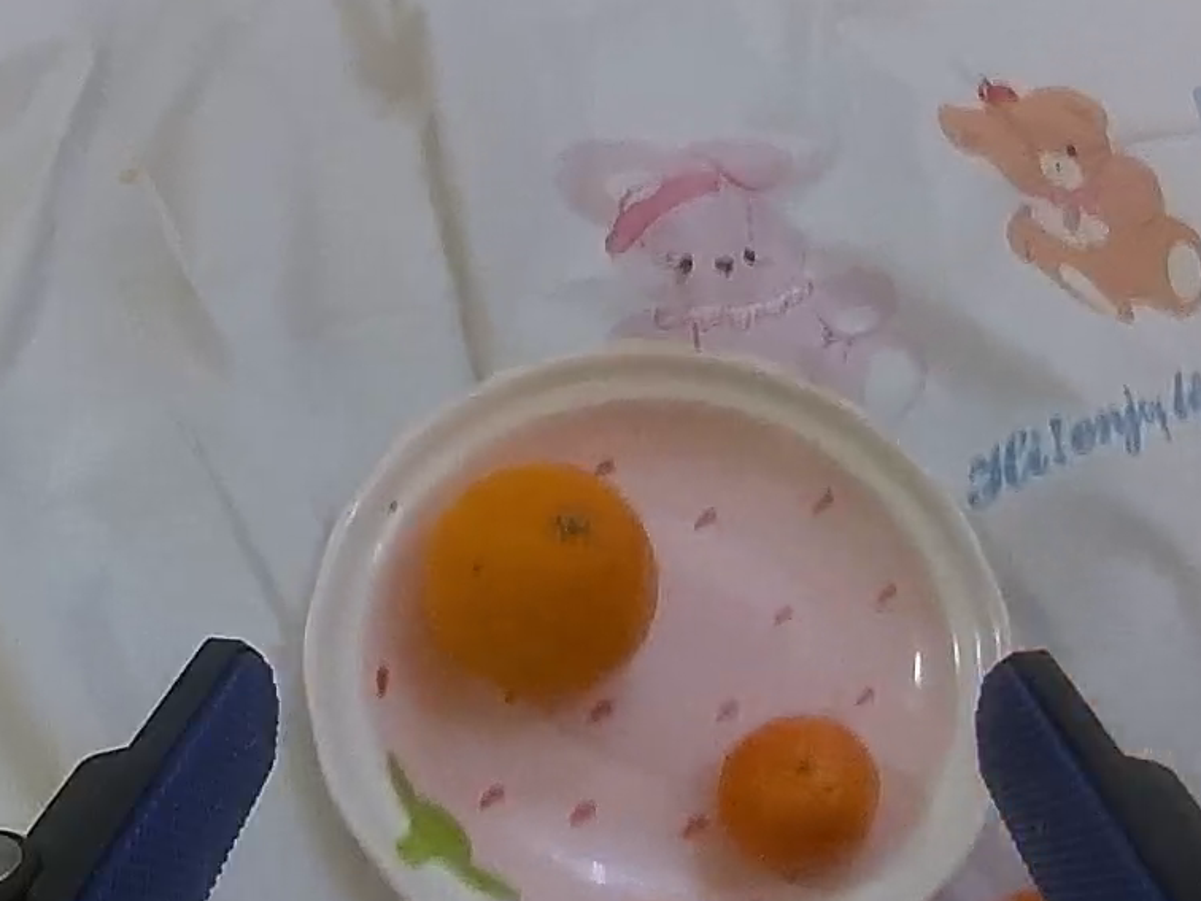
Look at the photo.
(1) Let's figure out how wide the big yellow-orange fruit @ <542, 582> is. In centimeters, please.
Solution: 6.2 cm
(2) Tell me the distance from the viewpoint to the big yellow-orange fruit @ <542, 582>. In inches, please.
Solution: 9.6 in
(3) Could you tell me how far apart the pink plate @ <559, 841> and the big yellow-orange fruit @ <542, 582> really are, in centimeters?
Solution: 7.4 cm
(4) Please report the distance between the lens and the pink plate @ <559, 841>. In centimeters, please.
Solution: 24.8 cm
